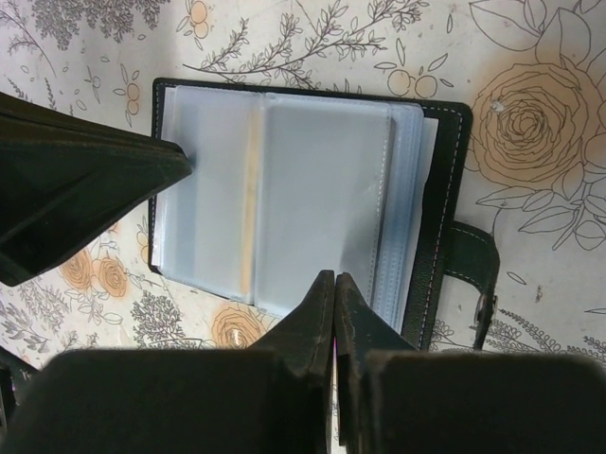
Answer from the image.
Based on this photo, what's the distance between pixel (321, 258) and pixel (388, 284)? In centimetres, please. About 3.2 cm, straight-line.
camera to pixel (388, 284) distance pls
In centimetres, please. Somewhere near 16.5 cm.
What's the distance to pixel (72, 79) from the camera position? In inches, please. Close to 10.1 in.
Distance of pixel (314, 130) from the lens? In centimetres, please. 17.3 cm from the camera.
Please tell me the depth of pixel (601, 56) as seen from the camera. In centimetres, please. It's 11.7 cm away.
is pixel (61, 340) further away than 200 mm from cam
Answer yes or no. yes
